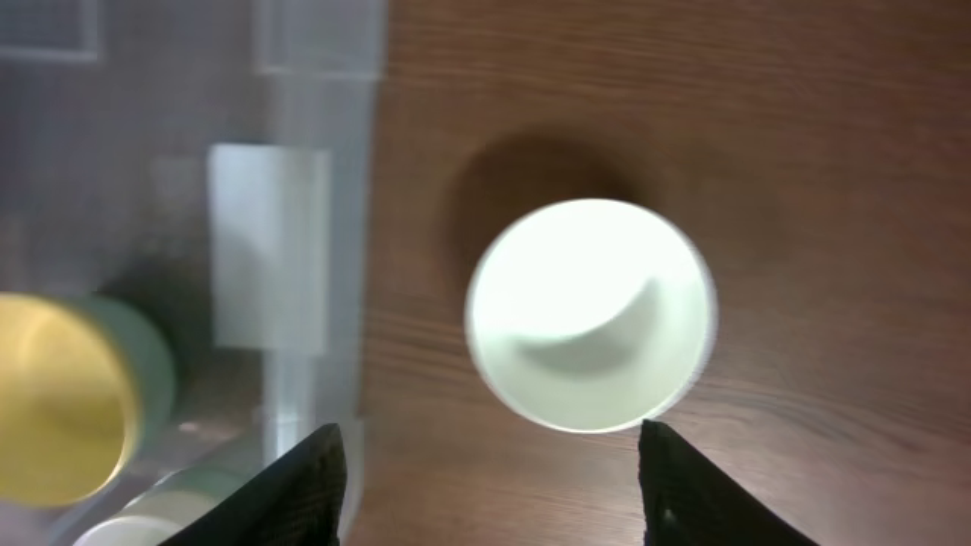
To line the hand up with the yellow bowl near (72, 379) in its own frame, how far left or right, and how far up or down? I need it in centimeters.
25.7 cm to the left / 11.7 cm down.
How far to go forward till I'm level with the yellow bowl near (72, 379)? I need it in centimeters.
Around 17.5 cm.
